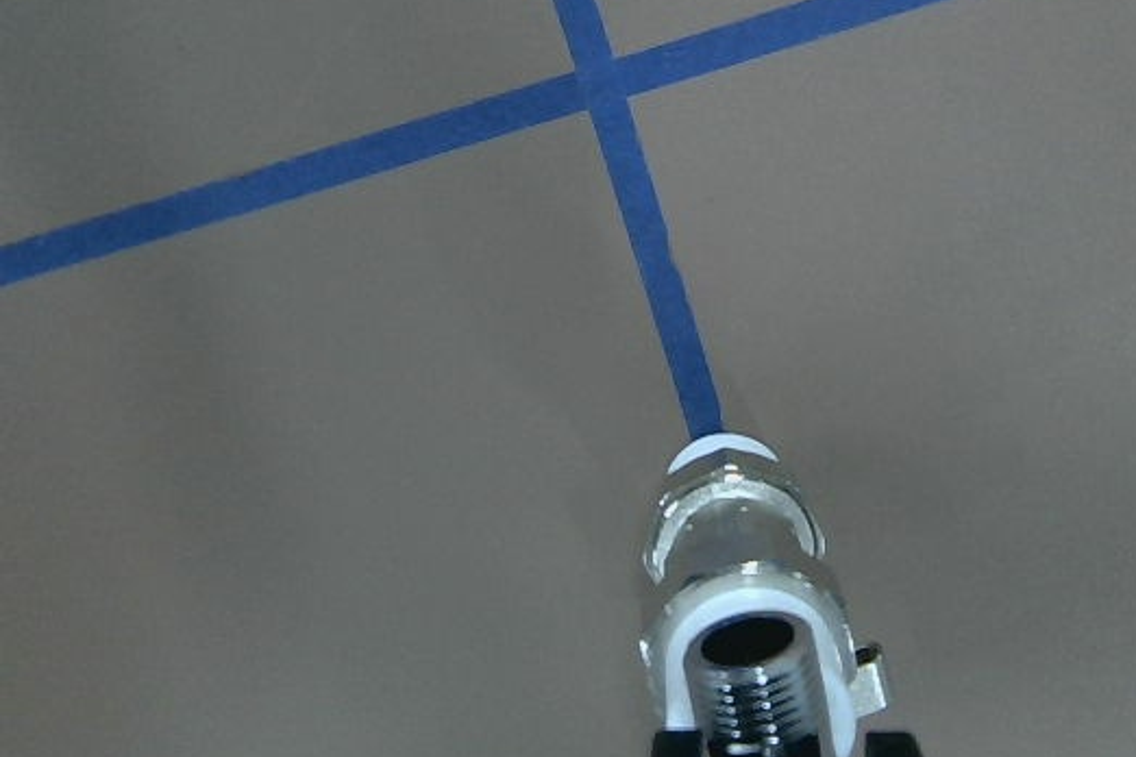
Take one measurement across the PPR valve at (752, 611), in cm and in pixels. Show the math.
Actual span: about 4.3 cm
Edges: (647, 663), (831, 573)
Apparent span = sqrt((831 - 647)^2 + (663 - 573)^2) = 205 px
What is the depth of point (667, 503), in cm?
25.7
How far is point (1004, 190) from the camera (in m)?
0.251
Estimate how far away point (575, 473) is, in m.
0.267
